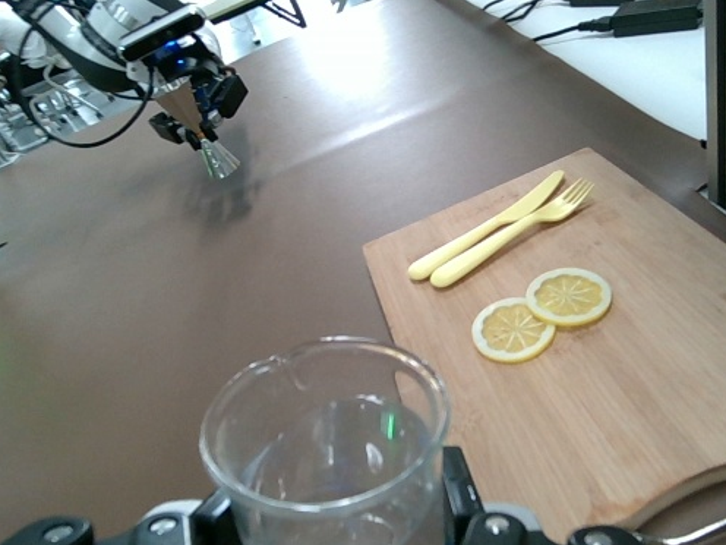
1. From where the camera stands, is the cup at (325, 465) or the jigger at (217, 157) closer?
The cup.
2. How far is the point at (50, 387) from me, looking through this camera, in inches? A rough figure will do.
24 in.
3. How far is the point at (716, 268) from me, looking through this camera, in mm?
364 mm.
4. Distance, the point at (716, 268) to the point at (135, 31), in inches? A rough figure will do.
27 in.
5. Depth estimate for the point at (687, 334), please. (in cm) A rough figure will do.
34 cm.
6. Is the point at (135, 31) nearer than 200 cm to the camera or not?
Yes.
